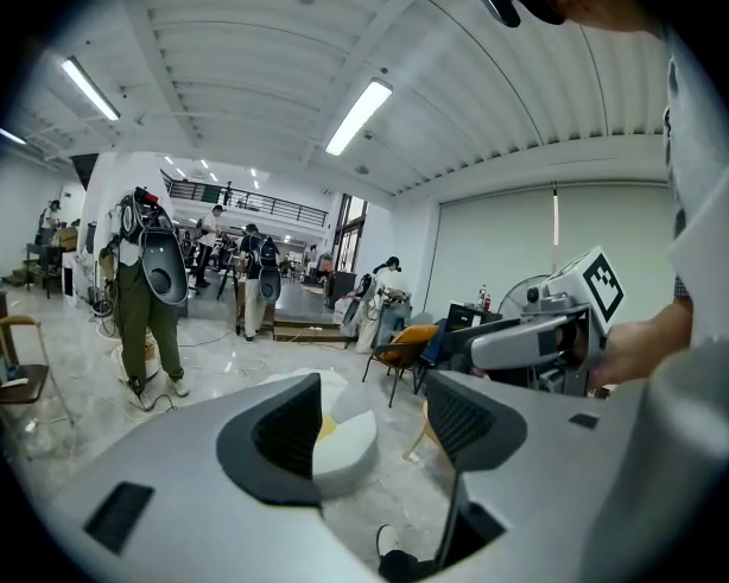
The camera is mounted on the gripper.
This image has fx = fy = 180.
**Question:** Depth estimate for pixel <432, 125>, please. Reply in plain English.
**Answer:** The camera is separated from pixel <432, 125> by 135.4 centimeters.

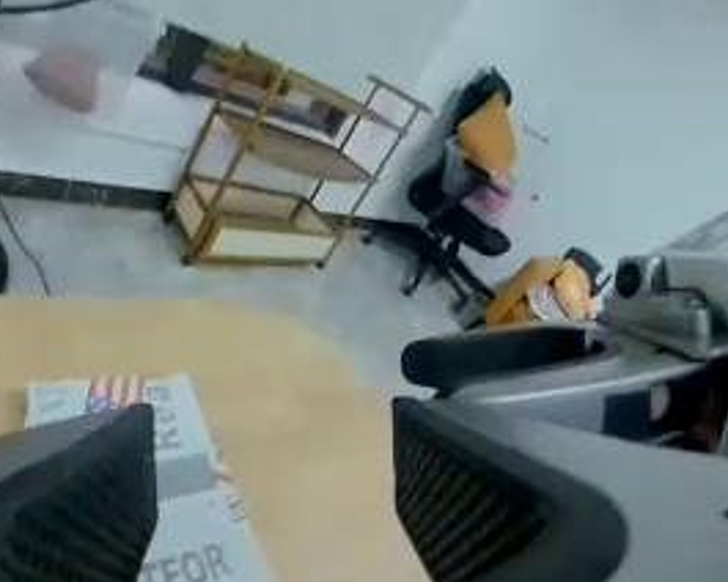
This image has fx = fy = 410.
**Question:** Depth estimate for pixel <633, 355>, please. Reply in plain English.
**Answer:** The camera is separated from pixel <633, 355> by 17.4 centimeters.

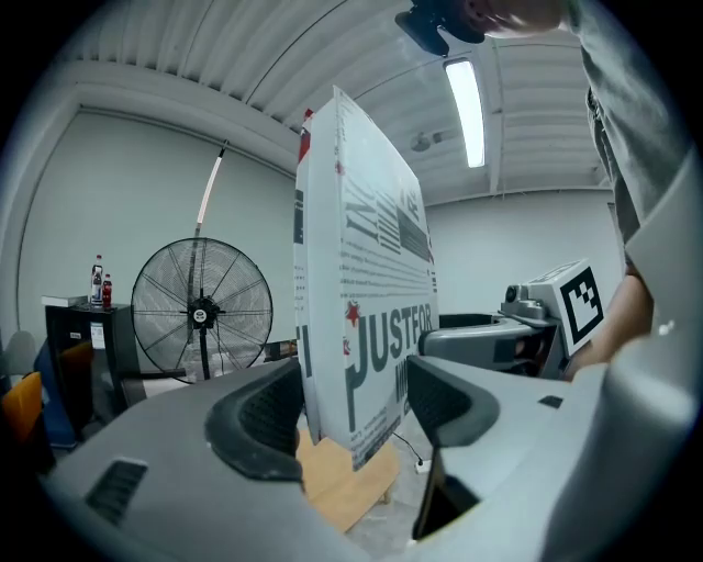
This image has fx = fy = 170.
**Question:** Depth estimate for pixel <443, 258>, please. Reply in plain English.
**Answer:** The camera is separated from pixel <443, 258> by 228.0 centimeters.

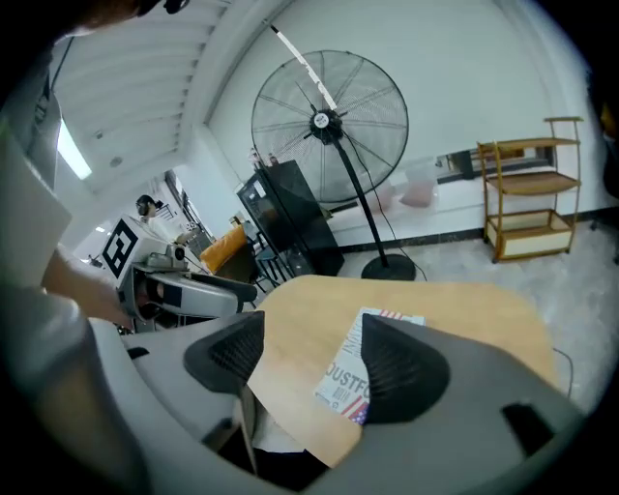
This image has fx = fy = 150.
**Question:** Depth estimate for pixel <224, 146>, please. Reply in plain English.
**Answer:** The camera is separated from pixel <224, 146> by 166.7 centimeters.

